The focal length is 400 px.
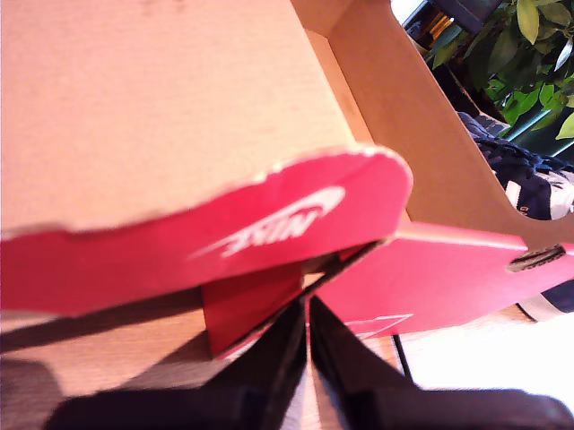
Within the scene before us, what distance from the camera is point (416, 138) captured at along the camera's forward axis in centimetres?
33.8

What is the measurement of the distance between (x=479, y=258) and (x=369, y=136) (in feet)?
0.787

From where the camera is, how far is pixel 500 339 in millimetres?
350

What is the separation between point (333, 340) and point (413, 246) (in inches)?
1.80

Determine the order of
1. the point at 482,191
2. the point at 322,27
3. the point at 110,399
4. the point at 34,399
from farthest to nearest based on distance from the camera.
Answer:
1. the point at 322,27
2. the point at 482,191
3. the point at 34,399
4. the point at 110,399

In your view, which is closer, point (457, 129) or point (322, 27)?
point (457, 129)

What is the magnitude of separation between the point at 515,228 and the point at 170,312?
21.6 centimetres

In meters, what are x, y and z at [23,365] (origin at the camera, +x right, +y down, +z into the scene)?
(-0.095, 0.050, 0.141)

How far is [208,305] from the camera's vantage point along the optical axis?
190mm

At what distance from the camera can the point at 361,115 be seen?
395mm

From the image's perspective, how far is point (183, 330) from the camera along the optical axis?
0.605 ft

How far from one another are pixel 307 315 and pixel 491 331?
0.287 m

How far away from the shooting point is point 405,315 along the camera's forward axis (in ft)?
0.724

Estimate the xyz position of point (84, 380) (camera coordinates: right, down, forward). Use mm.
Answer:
(-78, 58, 150)

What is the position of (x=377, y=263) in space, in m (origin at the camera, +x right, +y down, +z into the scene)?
(0.026, 0.013, 0.132)

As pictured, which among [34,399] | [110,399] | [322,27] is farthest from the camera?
[322,27]

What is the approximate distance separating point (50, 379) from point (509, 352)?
1.119 feet

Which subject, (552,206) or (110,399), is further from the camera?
(552,206)

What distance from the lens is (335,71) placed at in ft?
1.382

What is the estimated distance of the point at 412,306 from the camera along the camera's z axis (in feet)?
0.677

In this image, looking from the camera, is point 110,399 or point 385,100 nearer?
point 110,399

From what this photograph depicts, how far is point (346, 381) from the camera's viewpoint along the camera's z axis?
0.081 m

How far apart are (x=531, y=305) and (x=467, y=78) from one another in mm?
417
